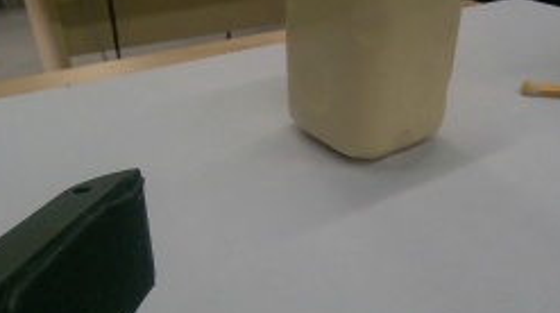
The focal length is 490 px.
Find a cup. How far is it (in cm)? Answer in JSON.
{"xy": [372, 51], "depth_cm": 25.6}
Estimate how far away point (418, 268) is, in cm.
22.6
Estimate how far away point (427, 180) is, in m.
0.289
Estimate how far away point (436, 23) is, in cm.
26.9
